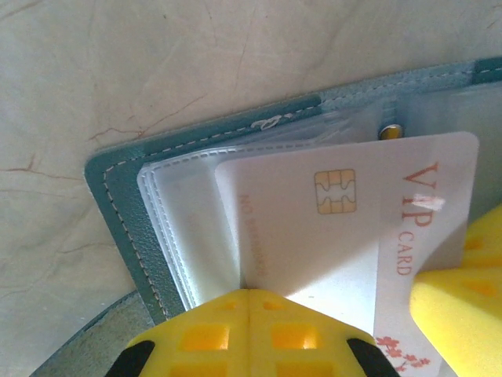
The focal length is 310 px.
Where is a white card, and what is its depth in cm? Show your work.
Position in the image: (312, 214)
Edge pixels: (243, 275), (461, 252)
Apparent span = √((461 − 243)² + (275 − 252)²) = 219 px
Physical span ≈ 5.5 cm
Depth = focal length × physical span ÷ apparent span = 310 × 5.5 ÷ 219 = 7.8 cm
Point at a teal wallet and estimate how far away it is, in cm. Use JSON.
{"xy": [453, 97], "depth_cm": 8.5}
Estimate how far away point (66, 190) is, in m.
0.07
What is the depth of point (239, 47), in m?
0.07
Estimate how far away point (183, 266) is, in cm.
8.1
